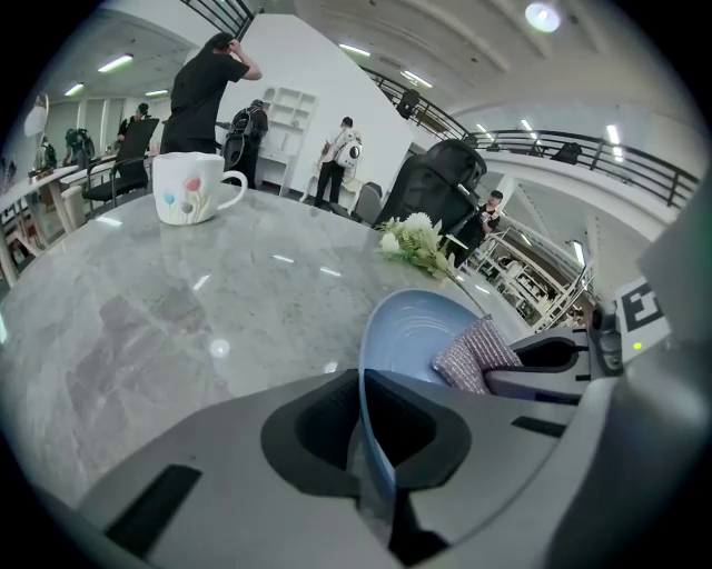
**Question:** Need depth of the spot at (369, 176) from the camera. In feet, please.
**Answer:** 9.7 ft

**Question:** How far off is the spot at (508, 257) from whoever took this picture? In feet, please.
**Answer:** 8.6 ft

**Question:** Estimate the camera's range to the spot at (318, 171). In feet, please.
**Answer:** 8.9 ft

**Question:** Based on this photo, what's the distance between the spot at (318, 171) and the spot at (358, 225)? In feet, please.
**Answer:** 10.3 ft

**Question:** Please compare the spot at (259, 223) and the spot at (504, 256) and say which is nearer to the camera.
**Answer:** the spot at (259, 223)

